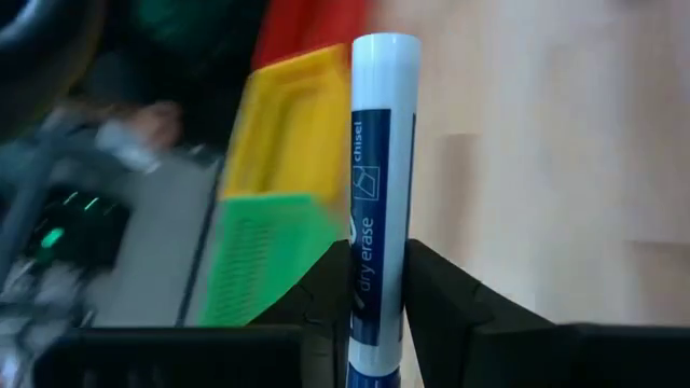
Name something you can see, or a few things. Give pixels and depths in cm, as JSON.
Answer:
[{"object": "marker", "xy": [377, 205], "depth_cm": 8.5}]

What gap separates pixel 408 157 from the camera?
8.5 centimetres

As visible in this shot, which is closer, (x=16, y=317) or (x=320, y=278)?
(x=320, y=278)

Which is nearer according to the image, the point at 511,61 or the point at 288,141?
the point at 511,61

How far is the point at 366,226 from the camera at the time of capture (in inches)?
3.40

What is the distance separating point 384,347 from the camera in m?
0.09

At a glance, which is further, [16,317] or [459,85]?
[16,317]

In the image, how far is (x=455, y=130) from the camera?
297 mm

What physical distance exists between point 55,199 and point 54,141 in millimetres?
466

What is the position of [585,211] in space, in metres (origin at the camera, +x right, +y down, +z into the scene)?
(0.156, 0.009, 0.225)

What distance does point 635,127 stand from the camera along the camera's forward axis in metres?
0.23

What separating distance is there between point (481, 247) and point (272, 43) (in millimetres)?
327

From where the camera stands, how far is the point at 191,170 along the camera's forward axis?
218.3cm

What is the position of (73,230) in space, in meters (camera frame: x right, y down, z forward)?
(-1.715, 0.206, 2.166)

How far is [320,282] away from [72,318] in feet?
9.72

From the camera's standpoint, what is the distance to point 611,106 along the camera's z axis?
0.775 ft

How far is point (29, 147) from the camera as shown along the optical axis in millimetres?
2200

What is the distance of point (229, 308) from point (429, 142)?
0.24 m
